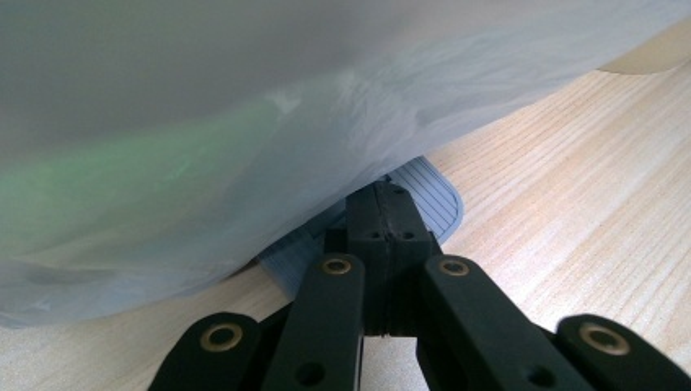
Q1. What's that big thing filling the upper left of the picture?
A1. A whitish translucent plastic bag or sheet

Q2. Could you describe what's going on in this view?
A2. A black gripper with its jaws together reaches over a light wood-grain surface toward a flat, ribbed blue-grey object. A large, whitish translucent plastic bag or sheet fills much of the upper left and partly covers that object. Something greenish shows faintly through the plastic.

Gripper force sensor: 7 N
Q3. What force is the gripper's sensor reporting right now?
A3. The gripper force sensor reads 7 N.

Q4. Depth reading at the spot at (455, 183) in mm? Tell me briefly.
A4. The spot at (455, 183) sits about 142 mm away.

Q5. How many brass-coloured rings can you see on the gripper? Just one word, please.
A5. Four

